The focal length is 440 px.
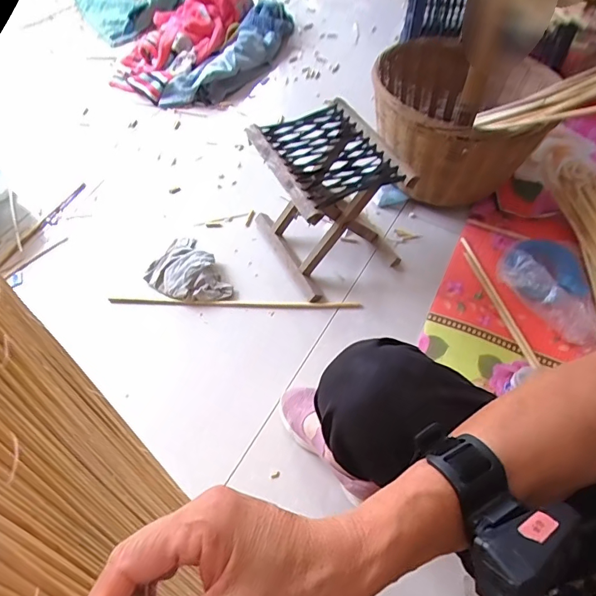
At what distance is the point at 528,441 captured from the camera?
0.272 meters

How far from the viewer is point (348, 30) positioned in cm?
150.4

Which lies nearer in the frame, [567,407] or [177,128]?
[567,407]

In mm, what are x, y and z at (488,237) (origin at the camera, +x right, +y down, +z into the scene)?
(460, -146, 1052)

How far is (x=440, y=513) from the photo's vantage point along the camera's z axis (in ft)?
0.784

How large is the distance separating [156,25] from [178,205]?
2.265 feet

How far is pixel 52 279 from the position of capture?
3.208ft

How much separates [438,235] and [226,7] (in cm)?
92.4

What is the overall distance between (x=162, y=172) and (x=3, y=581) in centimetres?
108.4

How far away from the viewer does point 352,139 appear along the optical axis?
863 millimetres

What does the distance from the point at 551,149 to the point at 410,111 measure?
610 mm

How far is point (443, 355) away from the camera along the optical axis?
841 mm

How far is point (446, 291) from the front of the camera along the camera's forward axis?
0.950m

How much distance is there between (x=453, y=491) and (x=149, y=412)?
0.675 meters

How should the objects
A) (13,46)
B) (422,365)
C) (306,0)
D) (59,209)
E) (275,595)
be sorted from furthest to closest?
(306,0) → (13,46) → (59,209) → (422,365) → (275,595)

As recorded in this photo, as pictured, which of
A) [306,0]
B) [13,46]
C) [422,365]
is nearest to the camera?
[422,365]

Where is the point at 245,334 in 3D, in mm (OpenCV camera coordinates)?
(-105, 75, 906)

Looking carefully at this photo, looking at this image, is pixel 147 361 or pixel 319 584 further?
pixel 147 361

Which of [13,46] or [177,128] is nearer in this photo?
[177,128]

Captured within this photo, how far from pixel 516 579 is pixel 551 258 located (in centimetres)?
93.6

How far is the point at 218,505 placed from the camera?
0.697 ft

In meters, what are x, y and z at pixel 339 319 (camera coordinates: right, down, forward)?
(0.090, 0.045, 0.933)

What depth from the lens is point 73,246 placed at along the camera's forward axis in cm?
103.9
